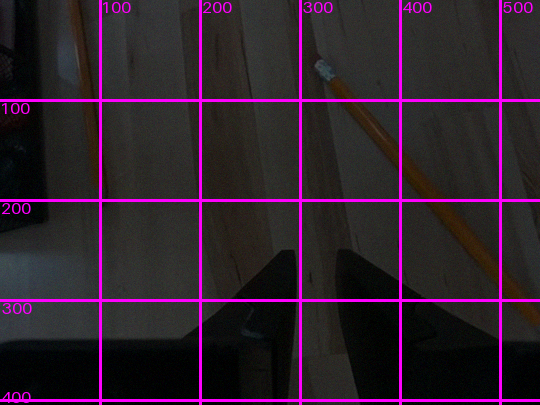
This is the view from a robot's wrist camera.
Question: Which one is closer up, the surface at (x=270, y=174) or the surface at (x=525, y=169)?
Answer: the surface at (x=525, y=169)

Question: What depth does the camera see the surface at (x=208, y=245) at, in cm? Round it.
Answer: around 22 cm

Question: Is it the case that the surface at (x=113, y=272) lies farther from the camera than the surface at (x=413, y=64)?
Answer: yes

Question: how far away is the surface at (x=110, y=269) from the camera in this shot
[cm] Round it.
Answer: around 24 cm

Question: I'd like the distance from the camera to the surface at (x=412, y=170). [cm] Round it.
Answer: around 19 cm

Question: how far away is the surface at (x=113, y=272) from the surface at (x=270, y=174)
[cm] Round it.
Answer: around 12 cm

